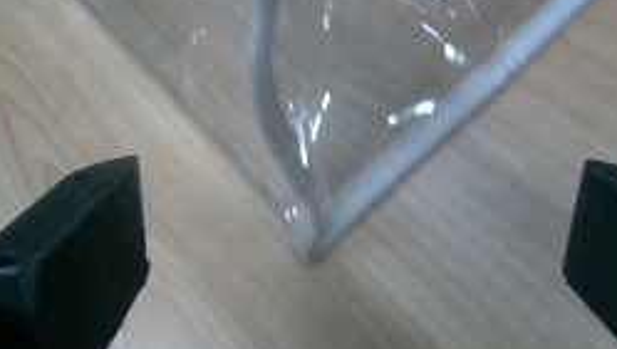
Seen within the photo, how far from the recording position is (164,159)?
0.684ft

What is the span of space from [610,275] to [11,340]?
0.287ft

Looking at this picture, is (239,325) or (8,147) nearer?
(239,325)

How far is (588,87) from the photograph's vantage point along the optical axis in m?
0.199

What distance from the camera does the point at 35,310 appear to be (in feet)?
0.213

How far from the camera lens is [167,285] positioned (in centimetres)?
18.5

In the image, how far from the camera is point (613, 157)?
0.185m

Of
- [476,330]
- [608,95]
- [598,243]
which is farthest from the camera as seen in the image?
[608,95]

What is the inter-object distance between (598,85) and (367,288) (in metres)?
0.115

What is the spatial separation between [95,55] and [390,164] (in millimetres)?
142

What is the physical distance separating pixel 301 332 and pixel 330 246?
30 mm

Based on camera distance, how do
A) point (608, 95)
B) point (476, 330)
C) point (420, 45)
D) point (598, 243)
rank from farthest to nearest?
point (420, 45), point (608, 95), point (476, 330), point (598, 243)

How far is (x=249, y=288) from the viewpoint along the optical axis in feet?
0.593

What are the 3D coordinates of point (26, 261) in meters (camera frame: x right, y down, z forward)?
(-0.034, 0.010, 0.064)

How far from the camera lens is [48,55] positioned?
0.243m

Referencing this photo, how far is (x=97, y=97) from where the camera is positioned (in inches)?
8.95

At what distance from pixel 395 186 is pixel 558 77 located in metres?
0.076

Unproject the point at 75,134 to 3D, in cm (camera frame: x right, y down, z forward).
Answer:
(-9.6, -1.6, 22.0)

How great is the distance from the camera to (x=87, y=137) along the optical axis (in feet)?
0.716

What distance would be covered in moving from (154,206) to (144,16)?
0.325 ft

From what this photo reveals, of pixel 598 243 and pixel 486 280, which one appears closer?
pixel 598 243

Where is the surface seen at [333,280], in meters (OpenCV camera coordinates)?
(0.008, 0.035, 0.178)
